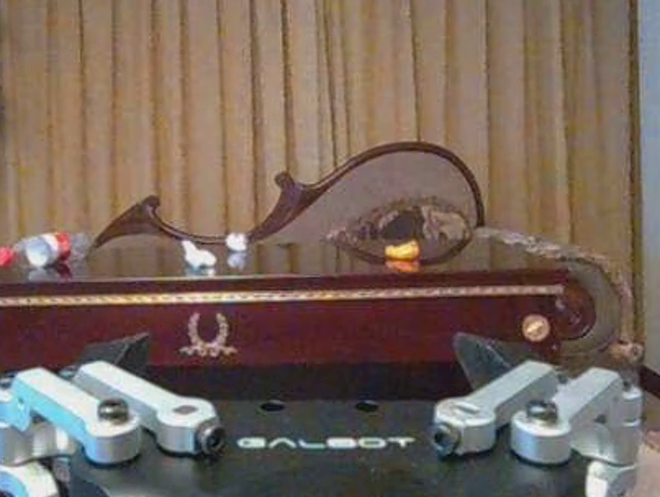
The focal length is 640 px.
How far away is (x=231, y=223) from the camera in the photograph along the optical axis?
3.149m

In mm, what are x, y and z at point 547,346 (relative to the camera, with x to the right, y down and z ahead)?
(349, 157, 1084)

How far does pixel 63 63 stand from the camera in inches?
121.31

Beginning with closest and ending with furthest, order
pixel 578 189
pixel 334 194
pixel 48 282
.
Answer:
pixel 48 282
pixel 334 194
pixel 578 189

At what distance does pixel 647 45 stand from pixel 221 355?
2.454 meters

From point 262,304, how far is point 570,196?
254.5cm

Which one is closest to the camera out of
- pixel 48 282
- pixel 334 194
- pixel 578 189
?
pixel 48 282

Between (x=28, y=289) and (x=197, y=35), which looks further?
(x=197, y=35)

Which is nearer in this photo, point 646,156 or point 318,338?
point 318,338

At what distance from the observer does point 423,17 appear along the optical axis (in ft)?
10.312

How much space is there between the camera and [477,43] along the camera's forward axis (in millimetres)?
3165

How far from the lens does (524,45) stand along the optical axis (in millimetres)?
3176

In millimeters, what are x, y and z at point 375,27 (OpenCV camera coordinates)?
(227, -1104, 3149)

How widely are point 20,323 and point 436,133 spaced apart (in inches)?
98.13

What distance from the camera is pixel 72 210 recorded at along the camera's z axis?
317.8 cm

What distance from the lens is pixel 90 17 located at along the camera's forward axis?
306.0 cm

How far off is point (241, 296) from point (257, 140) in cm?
218.5

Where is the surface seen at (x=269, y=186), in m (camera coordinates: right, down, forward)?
(-0.304, -0.312, 3.168)

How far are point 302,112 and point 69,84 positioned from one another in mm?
1192

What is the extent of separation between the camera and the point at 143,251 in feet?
4.580

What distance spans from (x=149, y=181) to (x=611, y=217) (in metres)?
2.308

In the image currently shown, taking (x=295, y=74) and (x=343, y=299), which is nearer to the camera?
(x=343, y=299)

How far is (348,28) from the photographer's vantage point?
3.136 meters
